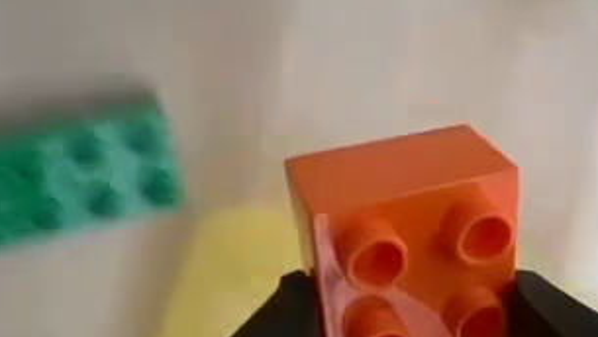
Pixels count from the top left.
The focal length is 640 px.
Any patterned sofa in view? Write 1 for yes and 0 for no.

0

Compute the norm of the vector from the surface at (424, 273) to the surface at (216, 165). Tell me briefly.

It comes to 14.0 centimeters.

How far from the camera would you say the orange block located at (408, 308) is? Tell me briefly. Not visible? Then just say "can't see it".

Roughly 9.3 centimeters from the viewpoint.

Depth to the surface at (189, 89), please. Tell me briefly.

The depth is 21.0 centimeters.

